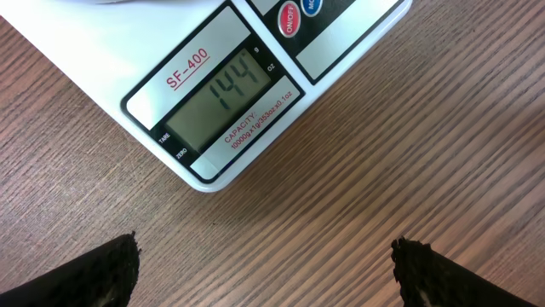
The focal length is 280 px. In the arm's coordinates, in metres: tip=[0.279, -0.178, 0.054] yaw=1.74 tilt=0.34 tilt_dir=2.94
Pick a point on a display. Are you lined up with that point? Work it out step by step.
Display: pixel (222, 98)
Going straight down, the gripper lands at: (258, 195)
Error right in the image ≈ -0.018 m
Error up in the image ≈ 0.054 m
Image right, in the arm's axes = (cos(yaw), sin(yaw)) = (cos(1.74), sin(1.74)) = (-0.168, 0.986)
Image up, in the arm's axes = (-sin(yaw), cos(yaw)) = (-0.986, -0.168)
Move = error right · image right + error up · image up = -0.018 · (-0.168, 0.986) + 0.054 · (-0.986, -0.168) = (-0.050, -0.027) m
Goal = tip + move = (0.279, -0.178) + (-0.050, -0.027) = (0.229, -0.205) m
Distance to move = √((-0.050)² + (-0.027)²) = 0.057 m
Lined up (within 0.02 m)? 0.057 ≥ 0.02, so no
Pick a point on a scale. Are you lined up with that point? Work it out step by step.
Scale: pixel (205, 71)
Going straight down, the gripper lands at: (258, 195)
Error right in the image ≈ -0.026 m
Error up in the image ≈ 0.065 m
Image right, in the arm's axes = (cos(yaw), sin(yaw)) = (cos(1.74), sin(1.74)) = (-0.168, 0.986)
Image up, in the arm's axes = (-sin(yaw), cos(yaw)) = (-0.986, -0.168)
Move = error right · image right + error up · image up = -0.026 · (-0.168, 0.986) + 0.065 · (-0.986, -0.168) = (-0.060, -0.037) m
Goal = tip + move = (0.279, -0.178) + (-0.060, -0.037) = (0.219, -0.215) m
Distance to move = √((-0.060)² + (-0.037)²) = 0.070 m
Lined up (within 0.02 m)? 0.070 ≥ 0.02, so no
